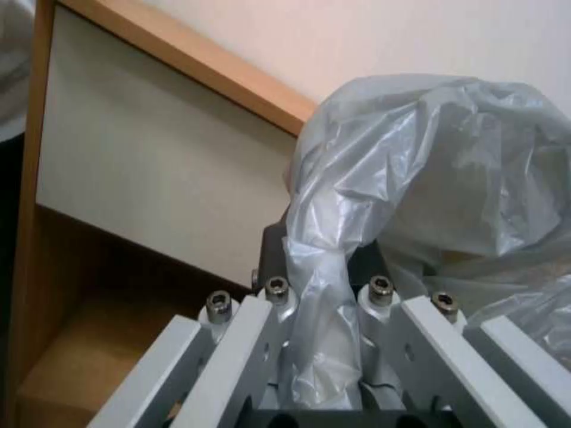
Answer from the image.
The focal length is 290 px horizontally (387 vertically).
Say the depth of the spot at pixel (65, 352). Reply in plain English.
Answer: Depth: 0.417 metres.
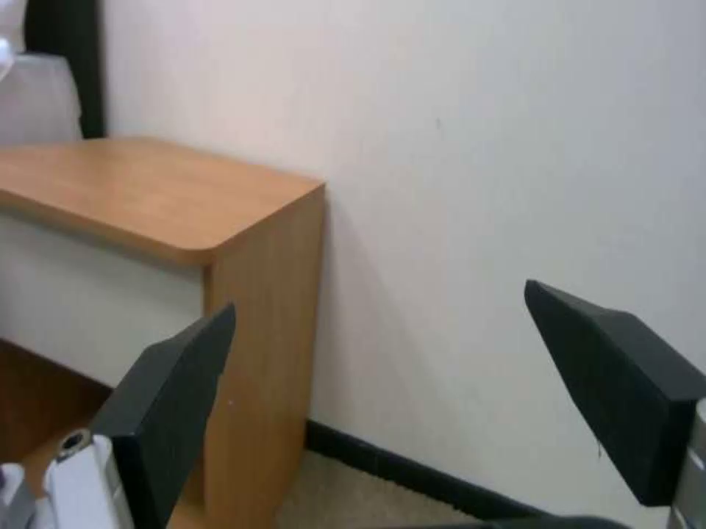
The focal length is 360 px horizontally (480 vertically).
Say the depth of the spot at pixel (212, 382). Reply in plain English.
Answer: Depth: 0.110 metres.
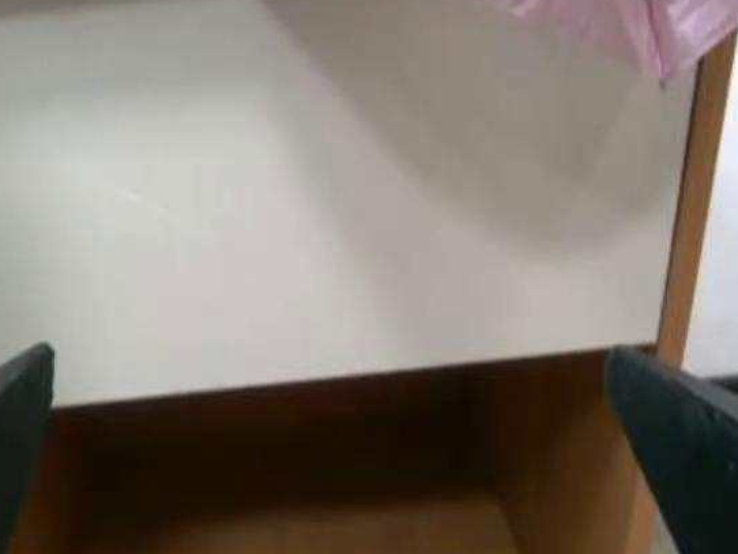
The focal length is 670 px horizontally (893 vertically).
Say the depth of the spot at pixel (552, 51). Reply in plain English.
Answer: Depth: 0.269 metres.
